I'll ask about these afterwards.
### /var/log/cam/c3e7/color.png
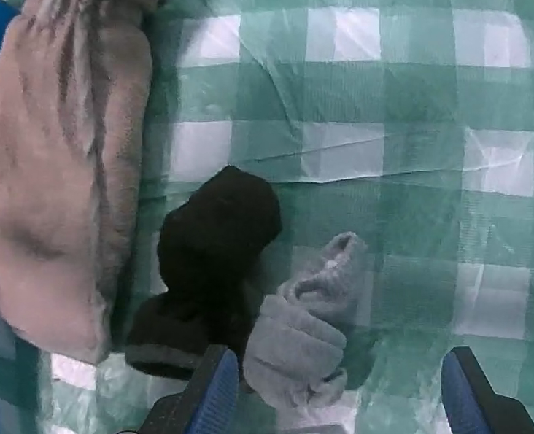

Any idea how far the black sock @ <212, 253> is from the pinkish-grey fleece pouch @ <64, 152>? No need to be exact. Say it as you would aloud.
Ninety-three millimetres.

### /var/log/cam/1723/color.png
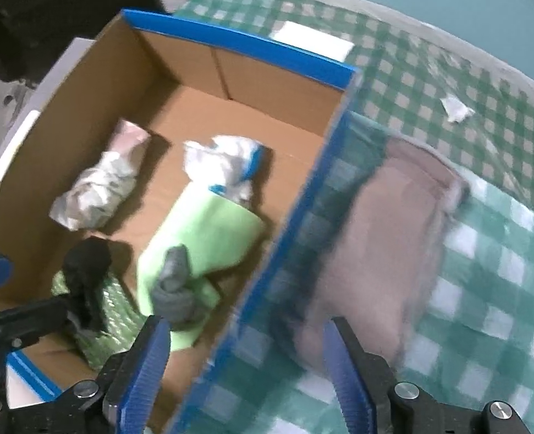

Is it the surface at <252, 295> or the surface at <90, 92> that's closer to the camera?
The surface at <252, 295>.

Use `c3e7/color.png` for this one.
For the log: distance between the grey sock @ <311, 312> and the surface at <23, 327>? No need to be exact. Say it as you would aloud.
One hundred fifty-five millimetres.

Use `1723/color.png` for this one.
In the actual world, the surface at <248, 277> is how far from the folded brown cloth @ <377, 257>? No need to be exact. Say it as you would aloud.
One hundred twelve millimetres.

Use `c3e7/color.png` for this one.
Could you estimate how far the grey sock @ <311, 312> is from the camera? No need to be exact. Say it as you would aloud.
One hundred sixty-eight millimetres.

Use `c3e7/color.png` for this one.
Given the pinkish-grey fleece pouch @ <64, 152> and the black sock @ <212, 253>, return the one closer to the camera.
The black sock.

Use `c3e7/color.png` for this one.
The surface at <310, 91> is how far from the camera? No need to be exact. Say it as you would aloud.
One hundred ninety-nine millimetres.

